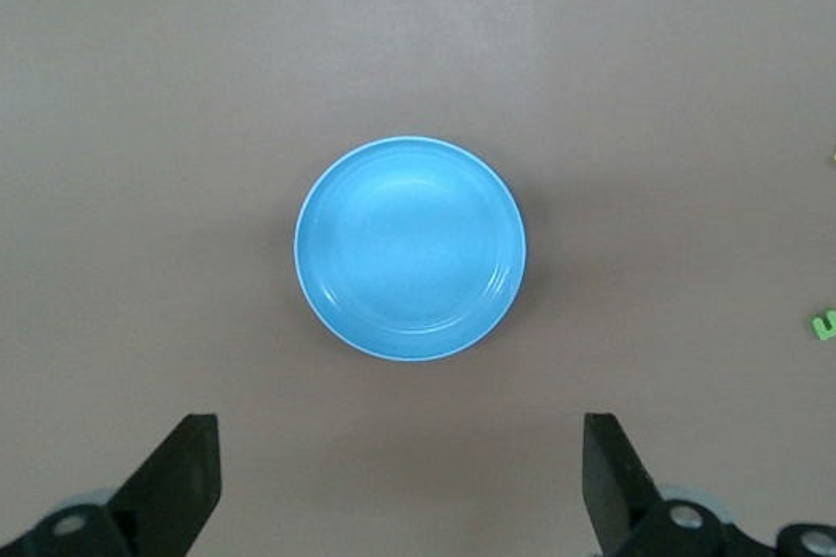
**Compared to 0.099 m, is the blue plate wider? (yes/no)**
yes

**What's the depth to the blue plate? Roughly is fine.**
approximately 0.55 m

